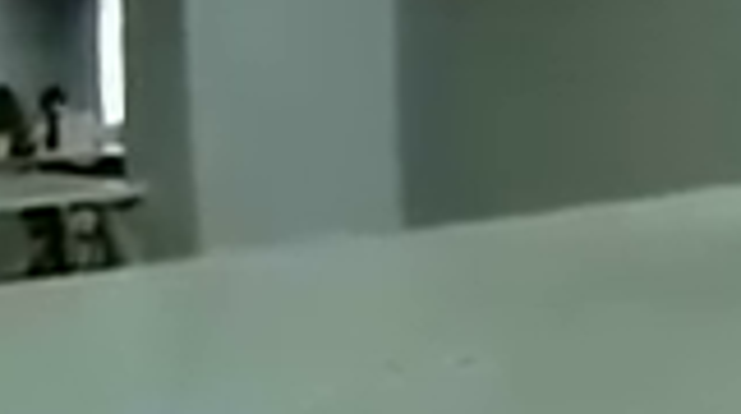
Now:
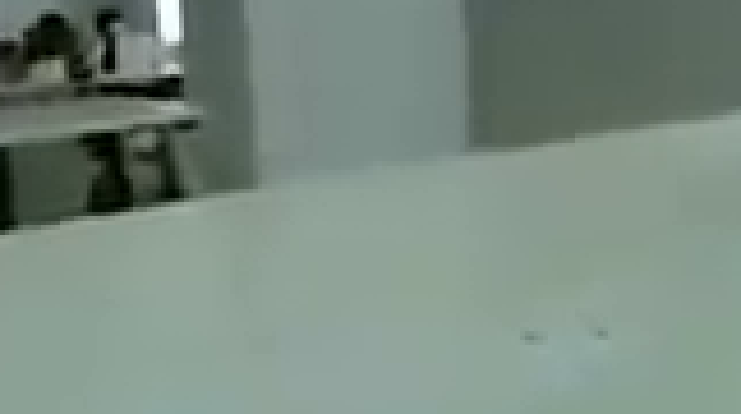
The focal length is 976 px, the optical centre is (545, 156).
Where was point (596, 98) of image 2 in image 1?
[525, 187]
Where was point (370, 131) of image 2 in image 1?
[304, 214]
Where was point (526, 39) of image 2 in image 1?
[459, 128]
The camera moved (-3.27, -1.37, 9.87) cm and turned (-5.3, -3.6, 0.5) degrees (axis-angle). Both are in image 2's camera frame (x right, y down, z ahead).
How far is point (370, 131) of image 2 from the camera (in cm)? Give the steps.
In image 1: (304, 214)
Lens distortion: small
Without the rotation = (304, 214) rotated by (5.3, 3.6, -0.5) degrees = (369, 125)
Disparity in y = 125 - 131 = -6 px, too small to triangulate
Estimated depth: about 265.6 cm
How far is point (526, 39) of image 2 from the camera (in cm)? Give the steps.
In image 1: (459, 128)
Lens distortion: small
Without the rotation = (459, 128) rotated by (5.3, 3.6, -0.5) degrees = (520, 38)
Disparity in x = 520 - 526 = -6 px, too small to triangulate
Estimated depth: about 400.6 cm
